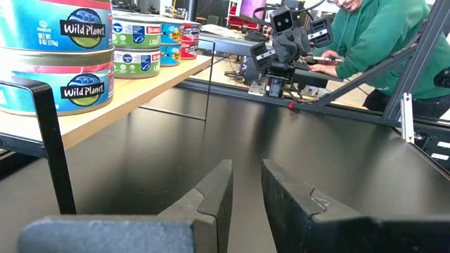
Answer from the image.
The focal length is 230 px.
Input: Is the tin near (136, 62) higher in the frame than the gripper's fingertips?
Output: Yes.
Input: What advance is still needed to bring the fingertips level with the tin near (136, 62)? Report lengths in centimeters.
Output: Approximately 17.4 centimeters.
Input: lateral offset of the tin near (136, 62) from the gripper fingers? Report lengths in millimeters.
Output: 114 millimeters left to line up with the tin near (136, 62).
